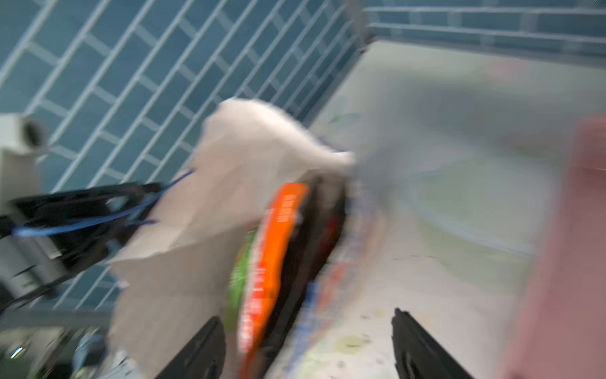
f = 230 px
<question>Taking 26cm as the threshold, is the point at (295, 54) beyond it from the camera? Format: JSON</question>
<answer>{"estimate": true}</answer>
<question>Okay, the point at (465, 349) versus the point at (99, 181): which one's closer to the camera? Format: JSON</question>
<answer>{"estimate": "point at (465, 349)"}</answer>
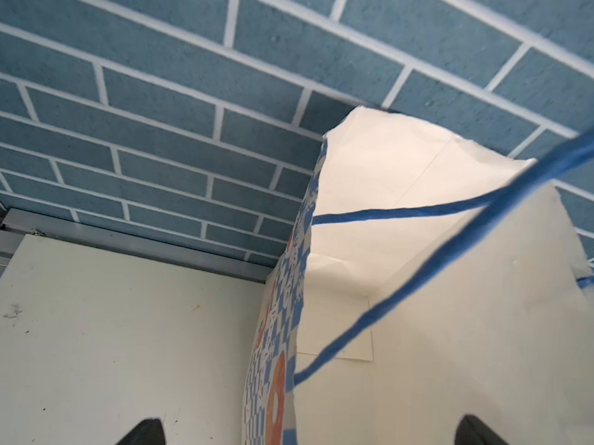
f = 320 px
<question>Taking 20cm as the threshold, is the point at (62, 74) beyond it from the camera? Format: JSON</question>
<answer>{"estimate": true}</answer>
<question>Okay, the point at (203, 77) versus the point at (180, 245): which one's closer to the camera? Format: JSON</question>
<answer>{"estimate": "point at (203, 77)"}</answer>
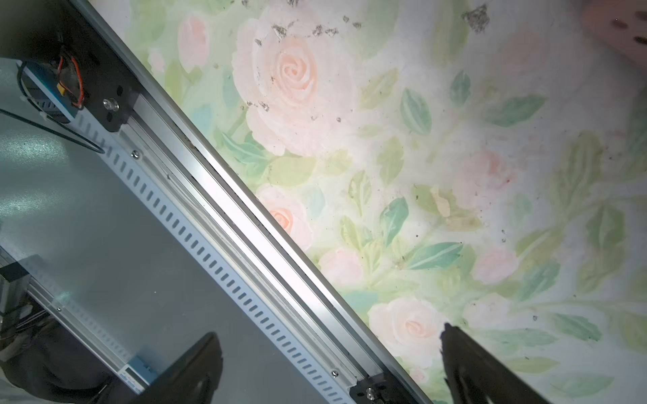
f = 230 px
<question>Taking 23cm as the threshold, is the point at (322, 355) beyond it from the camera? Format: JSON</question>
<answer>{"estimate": true}</answer>
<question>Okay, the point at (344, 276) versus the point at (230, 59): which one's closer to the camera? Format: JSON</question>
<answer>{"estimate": "point at (230, 59)"}</answer>
